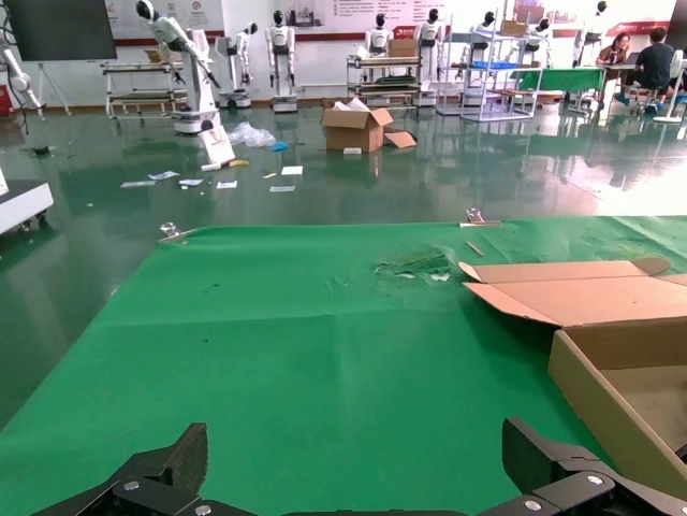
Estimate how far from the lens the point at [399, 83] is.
about 4.81 meters
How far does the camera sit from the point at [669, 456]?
about 0.27 meters
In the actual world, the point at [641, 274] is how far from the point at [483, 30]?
about 4.86 meters
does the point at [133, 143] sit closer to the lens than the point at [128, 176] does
nope
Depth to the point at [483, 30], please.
about 4.58 meters
